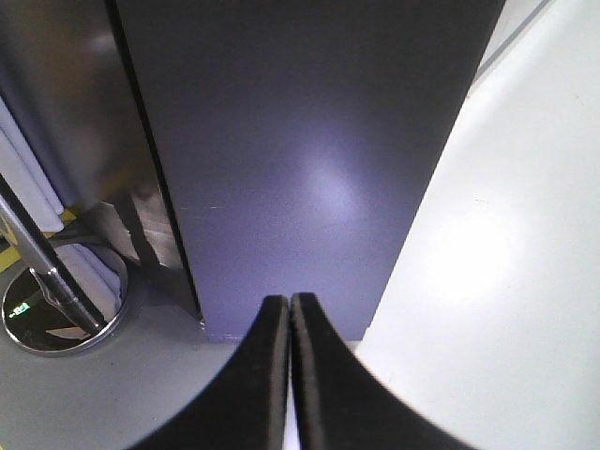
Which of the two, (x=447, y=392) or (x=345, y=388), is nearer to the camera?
(x=345, y=388)

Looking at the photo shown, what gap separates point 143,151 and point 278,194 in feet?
0.59

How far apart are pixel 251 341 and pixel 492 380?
1.18 m

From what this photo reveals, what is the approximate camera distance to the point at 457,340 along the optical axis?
1.15 meters

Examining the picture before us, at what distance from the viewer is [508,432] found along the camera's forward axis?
1048mm

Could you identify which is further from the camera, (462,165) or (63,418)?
(462,165)

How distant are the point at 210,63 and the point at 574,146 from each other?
1473 mm

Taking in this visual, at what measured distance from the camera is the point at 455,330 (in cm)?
115.9

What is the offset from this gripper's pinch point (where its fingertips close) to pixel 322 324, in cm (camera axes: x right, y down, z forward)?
(0.7, -0.5, -2.2)

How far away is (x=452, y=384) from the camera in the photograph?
3.581 ft

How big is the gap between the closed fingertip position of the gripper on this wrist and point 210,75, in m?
0.37

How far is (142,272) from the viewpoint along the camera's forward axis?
117.8cm

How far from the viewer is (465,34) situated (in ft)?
1.38

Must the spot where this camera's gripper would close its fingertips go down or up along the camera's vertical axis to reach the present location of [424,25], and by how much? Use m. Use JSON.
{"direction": "up", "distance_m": 0.186}

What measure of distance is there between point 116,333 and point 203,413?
117.3 centimetres

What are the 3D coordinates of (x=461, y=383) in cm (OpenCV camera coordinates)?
(40.2, 41.5, 109.4)

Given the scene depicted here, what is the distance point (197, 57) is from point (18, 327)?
3.148ft

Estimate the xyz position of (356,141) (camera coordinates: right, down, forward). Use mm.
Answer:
(77, -73, 528)

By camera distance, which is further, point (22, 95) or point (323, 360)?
point (22, 95)

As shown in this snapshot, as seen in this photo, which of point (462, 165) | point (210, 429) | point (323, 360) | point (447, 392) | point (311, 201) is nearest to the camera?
point (210, 429)

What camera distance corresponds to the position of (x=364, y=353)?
3.782 feet

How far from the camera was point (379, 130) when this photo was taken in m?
0.52

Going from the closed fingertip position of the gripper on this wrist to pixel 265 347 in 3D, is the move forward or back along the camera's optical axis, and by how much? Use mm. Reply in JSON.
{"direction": "back", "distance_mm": 31}

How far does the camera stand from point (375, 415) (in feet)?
0.22

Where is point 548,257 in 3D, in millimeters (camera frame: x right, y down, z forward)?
(717, 143, 1298)

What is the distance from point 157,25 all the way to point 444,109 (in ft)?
0.96

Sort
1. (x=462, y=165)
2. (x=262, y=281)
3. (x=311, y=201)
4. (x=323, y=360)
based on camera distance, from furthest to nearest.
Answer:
(x=462, y=165)
(x=262, y=281)
(x=311, y=201)
(x=323, y=360)
